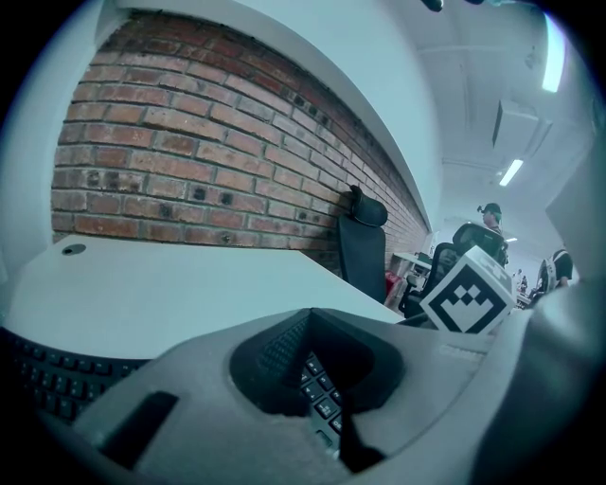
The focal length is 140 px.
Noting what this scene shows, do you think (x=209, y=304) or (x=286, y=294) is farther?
(x=286, y=294)

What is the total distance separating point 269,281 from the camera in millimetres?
314

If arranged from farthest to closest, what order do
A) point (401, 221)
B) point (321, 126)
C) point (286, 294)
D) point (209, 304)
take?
point (401, 221) > point (321, 126) > point (286, 294) > point (209, 304)

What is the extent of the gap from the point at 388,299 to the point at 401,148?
1509 mm

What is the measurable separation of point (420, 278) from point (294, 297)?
85.33 inches

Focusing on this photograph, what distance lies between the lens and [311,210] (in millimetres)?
589

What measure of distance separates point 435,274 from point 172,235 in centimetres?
131.6

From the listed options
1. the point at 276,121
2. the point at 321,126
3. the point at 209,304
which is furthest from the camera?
the point at 321,126

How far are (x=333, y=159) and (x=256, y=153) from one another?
348 millimetres

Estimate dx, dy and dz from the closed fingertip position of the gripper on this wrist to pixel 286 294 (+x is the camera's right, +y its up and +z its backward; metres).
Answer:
(-0.050, -0.057, -0.177)

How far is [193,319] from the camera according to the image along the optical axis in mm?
153

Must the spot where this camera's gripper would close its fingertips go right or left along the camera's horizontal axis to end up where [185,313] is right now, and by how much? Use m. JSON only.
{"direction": "left", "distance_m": 0.182}

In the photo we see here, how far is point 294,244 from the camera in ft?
1.93

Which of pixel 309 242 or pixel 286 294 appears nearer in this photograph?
pixel 286 294

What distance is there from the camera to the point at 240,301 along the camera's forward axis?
22.5cm

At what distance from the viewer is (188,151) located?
0.27 m

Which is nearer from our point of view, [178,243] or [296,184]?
[178,243]

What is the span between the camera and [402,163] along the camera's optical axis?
2.607 ft

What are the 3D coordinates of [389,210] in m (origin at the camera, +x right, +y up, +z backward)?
(0.713, 0.264, -1.112)

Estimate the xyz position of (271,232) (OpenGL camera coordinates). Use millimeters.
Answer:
(-128, 33, -508)

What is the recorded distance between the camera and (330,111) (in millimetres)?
475

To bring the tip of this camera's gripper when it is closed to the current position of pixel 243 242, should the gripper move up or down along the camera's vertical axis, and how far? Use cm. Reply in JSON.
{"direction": "up", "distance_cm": 4.8}

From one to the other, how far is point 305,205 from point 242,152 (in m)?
0.29

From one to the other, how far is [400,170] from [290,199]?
949mm

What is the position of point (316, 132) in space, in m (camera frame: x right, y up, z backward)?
(0.040, 0.430, -0.480)

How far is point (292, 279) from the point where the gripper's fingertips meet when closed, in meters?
0.25

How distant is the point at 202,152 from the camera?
0.972ft
